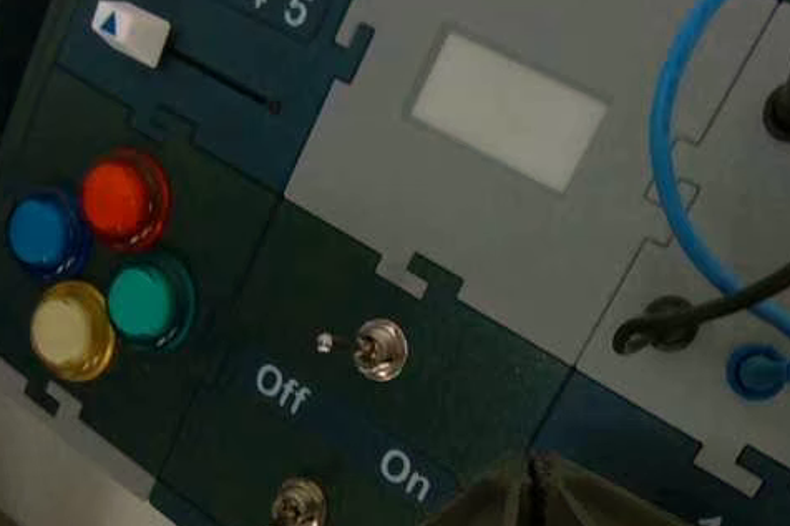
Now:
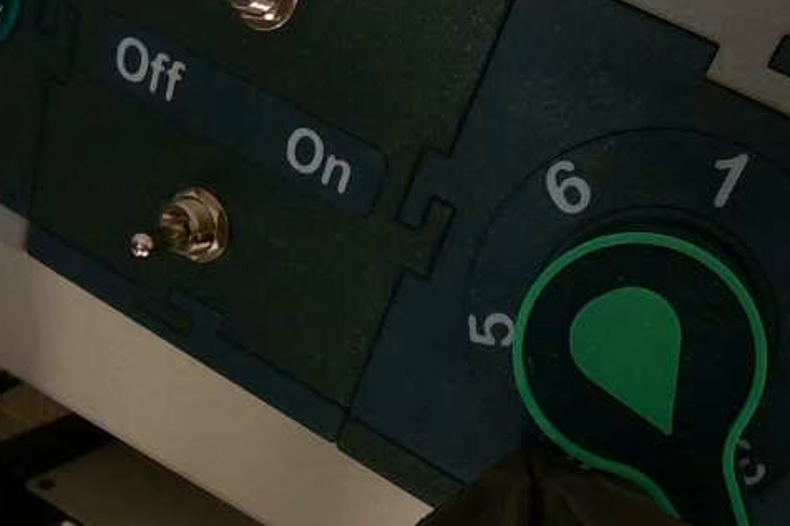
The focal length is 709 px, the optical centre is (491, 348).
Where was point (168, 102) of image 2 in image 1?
[292, 414]
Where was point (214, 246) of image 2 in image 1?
[314, 524]
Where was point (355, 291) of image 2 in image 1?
out of view
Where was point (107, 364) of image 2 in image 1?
out of view
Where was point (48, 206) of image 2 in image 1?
[178, 472]
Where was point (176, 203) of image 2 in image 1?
[289, 491]
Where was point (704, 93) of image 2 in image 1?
[690, 473]
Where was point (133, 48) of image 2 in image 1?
[271, 373]
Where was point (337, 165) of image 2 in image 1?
[420, 480]
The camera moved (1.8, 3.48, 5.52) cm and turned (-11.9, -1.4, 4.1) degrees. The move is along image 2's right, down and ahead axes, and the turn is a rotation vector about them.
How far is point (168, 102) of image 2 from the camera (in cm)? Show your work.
Same point in image 1: (292, 414)
Lens distortion: small
With the camera's turn undone = (292, 414) rotated by (11.9, 1.4, -4.1) degrees = (310, 280)
Shift in y = 280 − 102 = 178 px
Pixels from centre = 280 − 348 = -68 px
Depth = (focal length × move down − pixels from centre × move ahead) / shift = (709 × 3.48 − (-68) × 5.52) / 178 = (2467.32 − (-375.36)) / 178 = 2842.68 / 178 = 16.0 cm
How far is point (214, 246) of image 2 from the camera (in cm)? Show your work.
Same point in image 1: (314, 524)
Lens distortion: small
With the camera's turn undone = (314, 524) rotated by (11.9, 1.4, -4.1) degrees = (345, 384)
Shift in y = 384 − 246 = 138 px
Pixels from centre = 384 − 348 = 36 px
Depth = (focal length × move down − pixels from centre × move ahead) / shift = (709 × 3.48 − 36 × 5.52) / 138 = (2467.32 − 198.72) / 138 = 2268.6 / 138 = 16.4 cm
